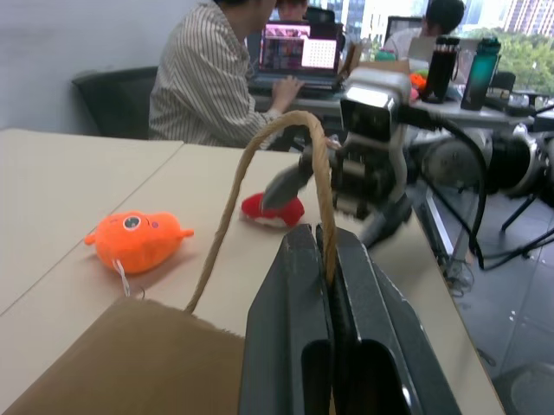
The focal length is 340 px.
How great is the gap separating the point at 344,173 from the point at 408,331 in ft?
0.771

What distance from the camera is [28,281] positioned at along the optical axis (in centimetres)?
35.3

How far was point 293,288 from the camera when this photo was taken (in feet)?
0.211

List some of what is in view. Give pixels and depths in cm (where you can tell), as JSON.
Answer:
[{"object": "person", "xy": [225, 78], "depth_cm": 97.1}, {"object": "red plush toy", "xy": [272, 211]}]

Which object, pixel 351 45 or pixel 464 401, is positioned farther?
pixel 351 45

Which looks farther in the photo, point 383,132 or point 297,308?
point 383,132

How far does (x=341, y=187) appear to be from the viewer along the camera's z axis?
291mm

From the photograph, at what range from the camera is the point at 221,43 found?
945 millimetres

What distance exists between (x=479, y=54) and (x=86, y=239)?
3.746 ft

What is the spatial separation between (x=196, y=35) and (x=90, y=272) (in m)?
0.786

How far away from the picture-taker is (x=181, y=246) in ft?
1.359

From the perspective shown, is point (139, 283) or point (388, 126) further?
point (139, 283)

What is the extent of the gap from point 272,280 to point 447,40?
4.059 ft

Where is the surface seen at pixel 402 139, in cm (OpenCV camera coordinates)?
(10.3, -5.9, 28.2)

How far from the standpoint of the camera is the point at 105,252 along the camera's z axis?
340 mm

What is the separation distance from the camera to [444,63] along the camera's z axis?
1068 millimetres

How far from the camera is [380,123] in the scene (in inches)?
10.00

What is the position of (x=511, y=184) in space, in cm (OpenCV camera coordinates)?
(23.6, -2.7, 34.2)
